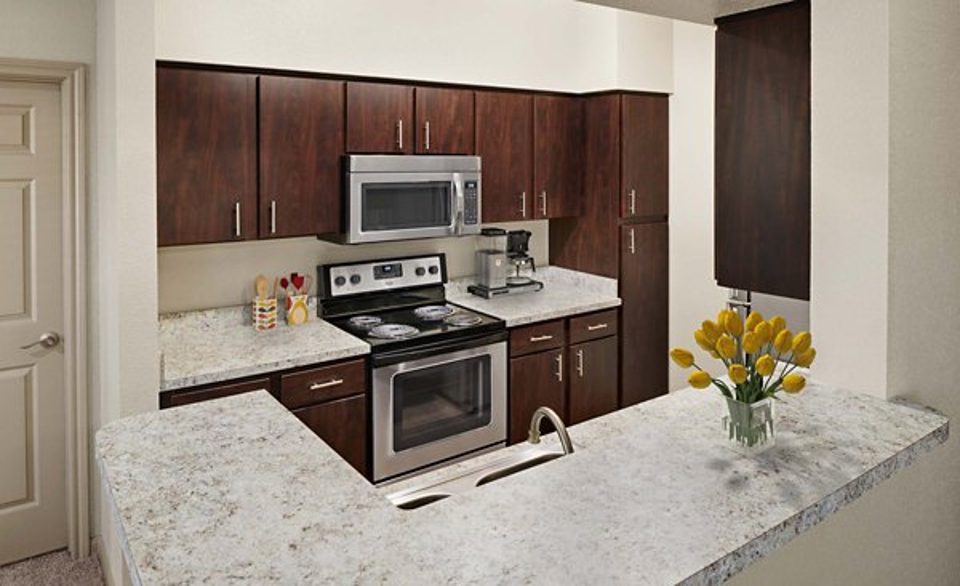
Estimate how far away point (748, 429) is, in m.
1.289
